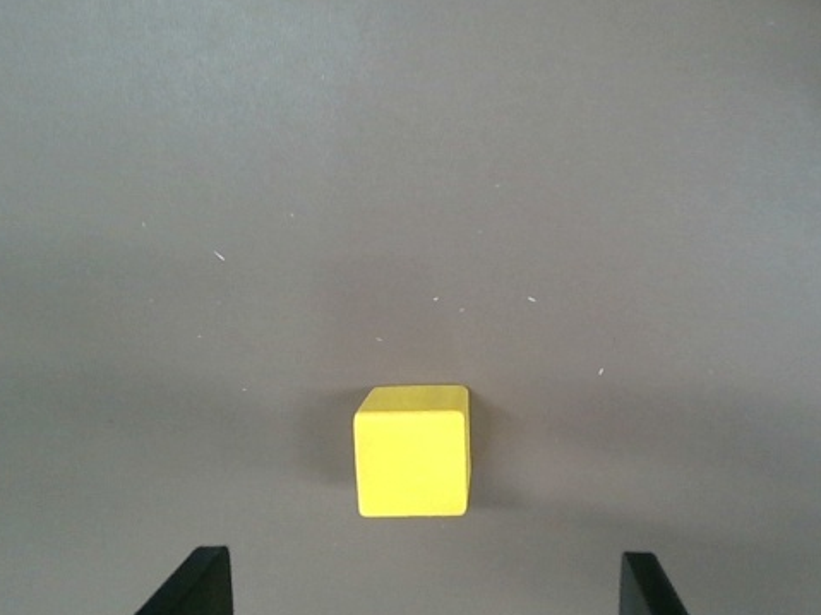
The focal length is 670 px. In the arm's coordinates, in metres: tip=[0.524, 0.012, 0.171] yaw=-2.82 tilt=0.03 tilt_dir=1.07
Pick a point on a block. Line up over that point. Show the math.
Block: at (412, 434)
Spot straight below the gripper: (454, 425)
Offset right in the picture ~ -0.018 m
Offset up in the picture ~ -0.004 m
Picture right, in the arm's axes = (cos(yaw), sin(yaw)) = (cos(-2.82), sin(-2.82)) = (-0.949, -0.316)
Picture up, in the arm's axes = (-sin(yaw), cos(yaw)) = (0.316, -0.949)
Move = offset right * picture right + offset up * picture up = -0.018 * (-0.949, -0.316) + (-0.004) * (0.316, -0.949) = (0.016, 0.009) m
Goal = tip + move = (0.524, 0.012) + (0.016, 0.009) = (0.540, 0.021) m
Distance to move = sqrt(0.016**2 + 0.009**2) = 0.018 m
Lined up before the move (within 0.02 m)? 0.018 < 0.02, so yes
